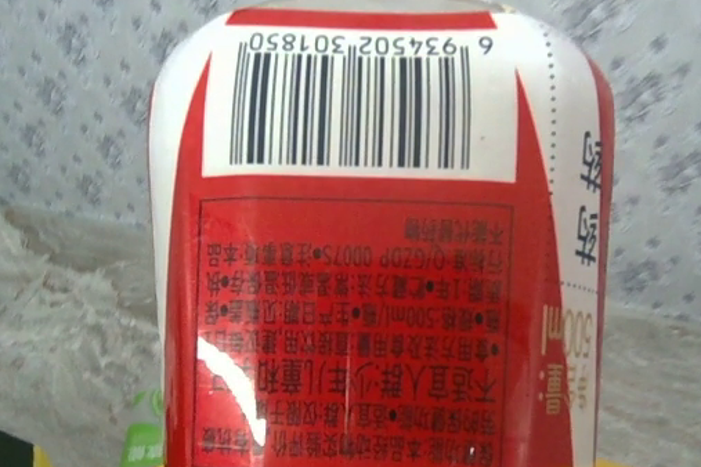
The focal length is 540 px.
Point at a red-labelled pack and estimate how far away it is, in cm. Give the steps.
Pixel: (380, 163)
Endpoints: (159, 301), (603, 301)
Span in pixels = 603 - 159 = 444 px
True span ≈ 5.4 cm
Depth = focal length × true span / span in pixels = 540 × 5.4 / 444 = 6.6 cm
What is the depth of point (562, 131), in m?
0.062
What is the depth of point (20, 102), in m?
0.656
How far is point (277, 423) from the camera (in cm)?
6.0
